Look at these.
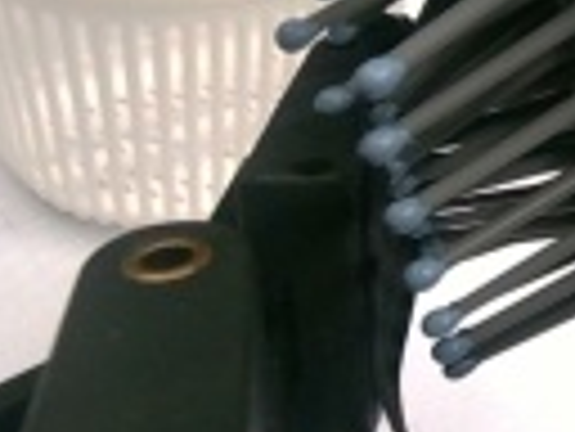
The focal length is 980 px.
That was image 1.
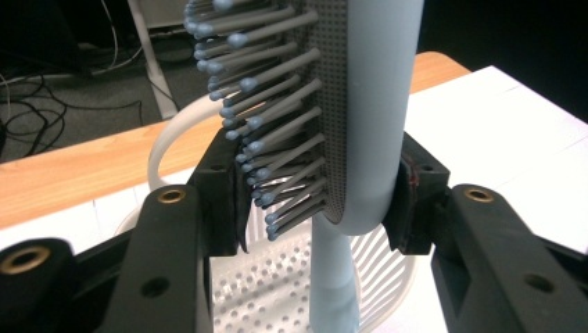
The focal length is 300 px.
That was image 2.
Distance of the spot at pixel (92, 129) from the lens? Approximately 124.0 centimeters
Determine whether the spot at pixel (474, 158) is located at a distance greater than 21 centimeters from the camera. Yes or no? Yes
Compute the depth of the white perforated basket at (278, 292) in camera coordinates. Approximately 20.9 centimeters
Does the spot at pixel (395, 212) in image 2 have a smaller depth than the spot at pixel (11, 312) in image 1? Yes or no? Yes
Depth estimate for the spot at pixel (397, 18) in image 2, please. Approximately 6.1 centimeters
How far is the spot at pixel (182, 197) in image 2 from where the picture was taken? Approximately 7.6 centimeters
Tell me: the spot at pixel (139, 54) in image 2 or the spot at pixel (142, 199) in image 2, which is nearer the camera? The spot at pixel (142, 199) in image 2
